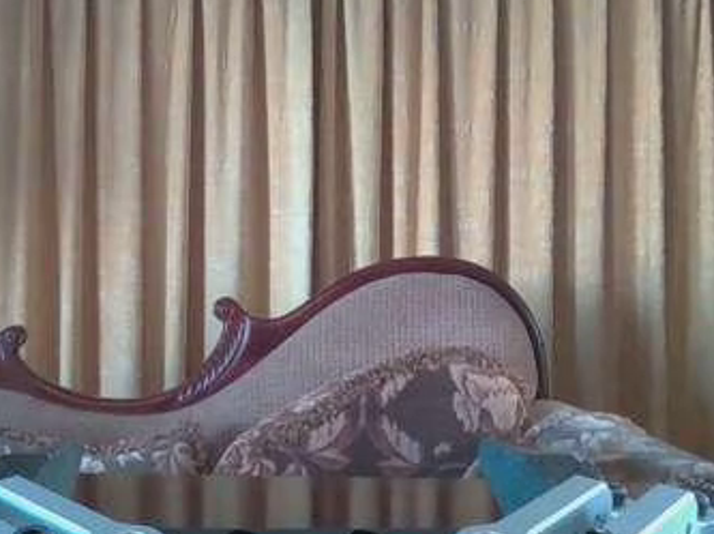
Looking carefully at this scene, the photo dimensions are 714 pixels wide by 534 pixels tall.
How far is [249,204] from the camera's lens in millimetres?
2671

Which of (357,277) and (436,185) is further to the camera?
(436,185)

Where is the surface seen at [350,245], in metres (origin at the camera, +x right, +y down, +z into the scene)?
(-0.026, -0.070, 2.739)

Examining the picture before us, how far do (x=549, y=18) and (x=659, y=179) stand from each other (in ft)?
2.047

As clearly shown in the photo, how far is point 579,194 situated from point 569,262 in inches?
8.78

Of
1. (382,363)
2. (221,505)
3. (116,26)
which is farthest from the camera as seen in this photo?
(116,26)

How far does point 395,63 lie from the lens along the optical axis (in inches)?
108.83

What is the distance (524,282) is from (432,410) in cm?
99.8

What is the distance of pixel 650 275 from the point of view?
2.814 m

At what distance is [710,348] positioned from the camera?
2853mm

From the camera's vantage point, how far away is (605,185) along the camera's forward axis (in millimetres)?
2832

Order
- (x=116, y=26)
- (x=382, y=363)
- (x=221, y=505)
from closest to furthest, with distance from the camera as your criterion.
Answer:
(x=221, y=505) → (x=382, y=363) → (x=116, y=26)

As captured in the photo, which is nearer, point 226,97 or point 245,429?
point 245,429

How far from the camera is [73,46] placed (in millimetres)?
2623

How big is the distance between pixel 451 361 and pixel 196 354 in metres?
1.022

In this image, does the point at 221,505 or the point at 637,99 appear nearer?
the point at 221,505

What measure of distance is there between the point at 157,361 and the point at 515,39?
155.7 centimetres

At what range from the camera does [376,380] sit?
6.291 feet

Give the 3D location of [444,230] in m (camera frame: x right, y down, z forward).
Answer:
(0.278, -0.118, 2.785)

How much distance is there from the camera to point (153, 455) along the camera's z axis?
1.890 meters

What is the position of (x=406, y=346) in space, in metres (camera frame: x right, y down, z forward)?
(0.115, 0.193, 2.084)

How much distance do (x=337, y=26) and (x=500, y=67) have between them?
1.792 ft

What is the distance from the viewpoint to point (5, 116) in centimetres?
260.3
